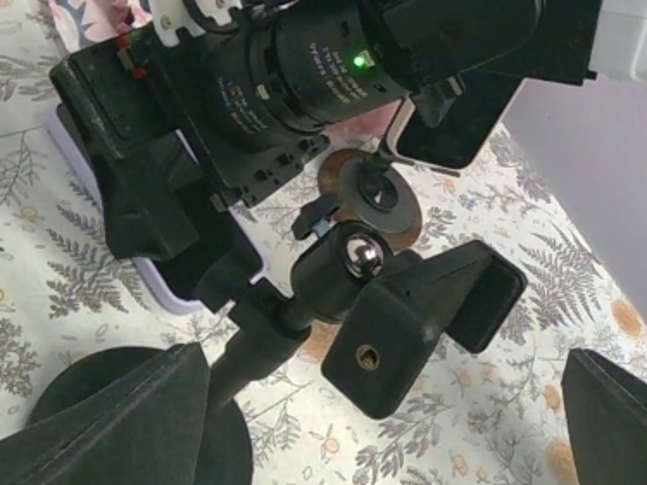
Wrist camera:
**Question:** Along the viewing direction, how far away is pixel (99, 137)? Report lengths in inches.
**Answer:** 13.7in

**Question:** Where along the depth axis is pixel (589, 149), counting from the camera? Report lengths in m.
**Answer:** 0.793m

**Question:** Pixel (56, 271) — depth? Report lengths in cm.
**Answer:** 41.1cm

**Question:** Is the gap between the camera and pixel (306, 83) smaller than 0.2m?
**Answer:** nope

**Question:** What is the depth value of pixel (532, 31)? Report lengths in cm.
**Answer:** 26.2cm

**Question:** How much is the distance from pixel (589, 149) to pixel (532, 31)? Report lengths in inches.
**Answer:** 22.6in

